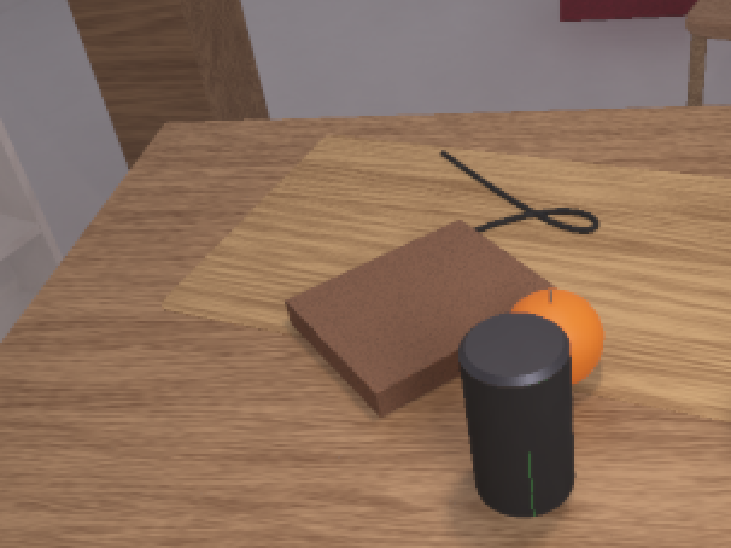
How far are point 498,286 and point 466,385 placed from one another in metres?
0.22

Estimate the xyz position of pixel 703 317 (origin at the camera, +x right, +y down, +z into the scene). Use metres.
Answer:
(0.262, 0.033, 0.726)

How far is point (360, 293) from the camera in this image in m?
0.78

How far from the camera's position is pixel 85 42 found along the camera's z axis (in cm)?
183.3

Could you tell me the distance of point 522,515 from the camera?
23.34 inches

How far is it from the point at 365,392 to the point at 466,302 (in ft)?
0.37

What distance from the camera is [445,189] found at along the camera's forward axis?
0.94 m

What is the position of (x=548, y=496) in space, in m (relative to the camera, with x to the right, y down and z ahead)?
(0.115, 0.139, 0.585)

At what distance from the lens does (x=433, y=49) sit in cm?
283.2

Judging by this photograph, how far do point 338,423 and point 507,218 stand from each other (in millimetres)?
278

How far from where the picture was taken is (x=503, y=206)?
0.90 m

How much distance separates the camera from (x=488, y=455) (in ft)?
1.88

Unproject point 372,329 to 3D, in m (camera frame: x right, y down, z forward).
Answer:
(0.006, 0.043, 0.739)

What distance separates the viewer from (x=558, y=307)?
65.8 centimetres

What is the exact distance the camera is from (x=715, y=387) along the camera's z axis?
0.66 metres
